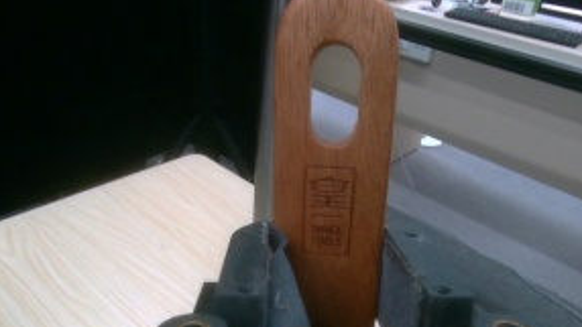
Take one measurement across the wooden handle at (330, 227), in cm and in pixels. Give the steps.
Actual size ≈ 2.2 cm
Edges: (280, 225), (381, 230)
Size in pixels = √((381 - 280)² + (230 - 225)²) = 101 px
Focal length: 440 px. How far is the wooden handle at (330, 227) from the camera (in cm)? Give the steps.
Distance from the camera = focal length × actual size / size in pixels = 440 × 2.2 / 101 = 9.6 cm
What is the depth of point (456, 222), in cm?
214.3
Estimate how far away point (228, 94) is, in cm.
174.9
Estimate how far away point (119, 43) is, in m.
1.316
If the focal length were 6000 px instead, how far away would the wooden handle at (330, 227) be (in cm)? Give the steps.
Distance from the camera = focal length × actual size / size in pixels = 6000 × 2.2 / 101 = 130.7 cm
